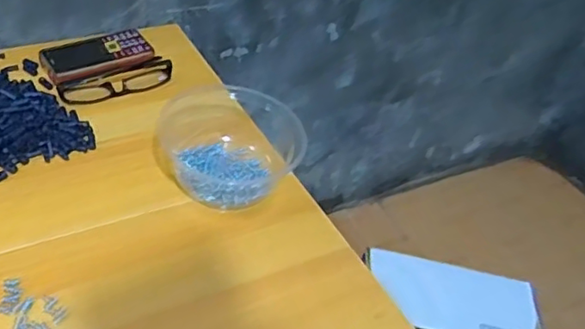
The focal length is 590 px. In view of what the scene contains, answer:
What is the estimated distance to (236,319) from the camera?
0.480m

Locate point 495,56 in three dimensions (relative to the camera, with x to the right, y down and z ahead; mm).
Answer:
(433, -236, 1364)

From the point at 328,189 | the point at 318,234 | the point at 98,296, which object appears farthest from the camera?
the point at 328,189

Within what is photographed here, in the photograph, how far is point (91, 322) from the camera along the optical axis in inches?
17.13

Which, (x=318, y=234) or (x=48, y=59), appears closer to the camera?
(x=318, y=234)

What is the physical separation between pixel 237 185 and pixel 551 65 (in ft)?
3.575

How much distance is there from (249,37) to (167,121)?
33.8 cm

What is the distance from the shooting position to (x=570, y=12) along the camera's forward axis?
1.332 metres

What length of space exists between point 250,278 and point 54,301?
164mm

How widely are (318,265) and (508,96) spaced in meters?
1.068

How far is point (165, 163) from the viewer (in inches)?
22.63

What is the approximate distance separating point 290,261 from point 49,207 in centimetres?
22.2

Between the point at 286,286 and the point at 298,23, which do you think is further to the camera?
the point at 298,23

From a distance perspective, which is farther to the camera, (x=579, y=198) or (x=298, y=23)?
(x=579, y=198)

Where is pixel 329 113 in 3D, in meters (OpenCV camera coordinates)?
(0.063, -0.091, 1.075)

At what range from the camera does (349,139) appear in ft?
3.895

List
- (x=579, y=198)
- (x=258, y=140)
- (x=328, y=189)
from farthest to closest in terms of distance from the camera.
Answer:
(x=579, y=198) → (x=328, y=189) → (x=258, y=140)

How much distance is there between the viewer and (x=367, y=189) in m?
1.331

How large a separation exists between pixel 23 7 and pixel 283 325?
460 mm

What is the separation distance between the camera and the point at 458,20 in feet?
3.710

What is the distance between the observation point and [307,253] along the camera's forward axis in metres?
0.536

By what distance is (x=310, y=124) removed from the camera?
1061mm

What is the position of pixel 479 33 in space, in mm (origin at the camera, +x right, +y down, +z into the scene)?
(374, -268, 1269)
